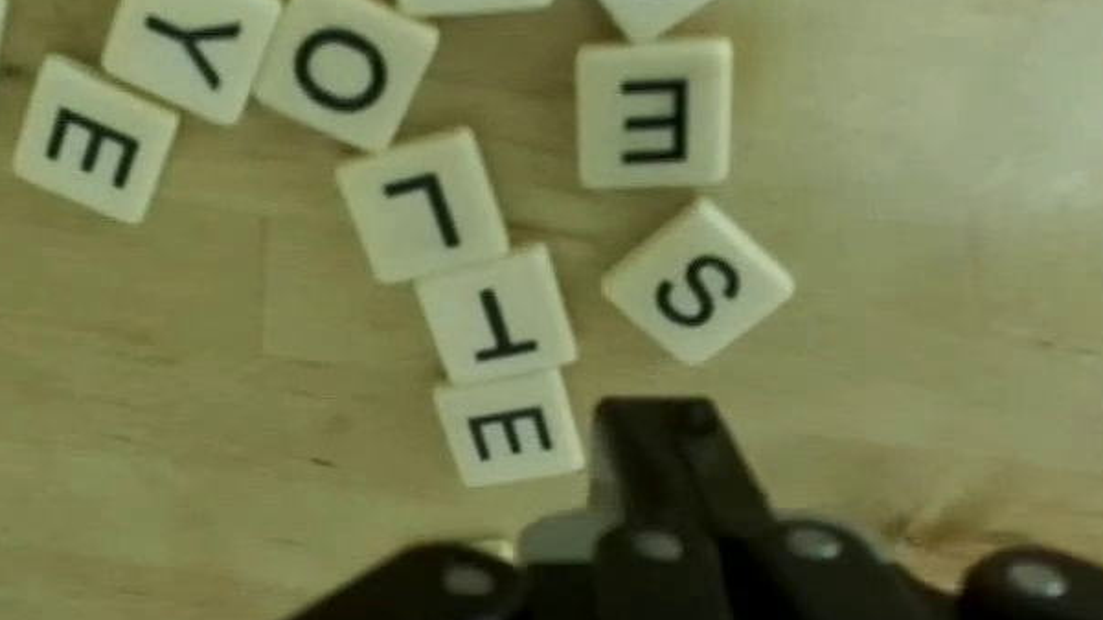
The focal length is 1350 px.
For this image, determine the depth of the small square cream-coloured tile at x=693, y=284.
Estimated at 18.1 centimeters.
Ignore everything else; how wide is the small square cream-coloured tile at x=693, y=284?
It's about 1.9 centimeters across.
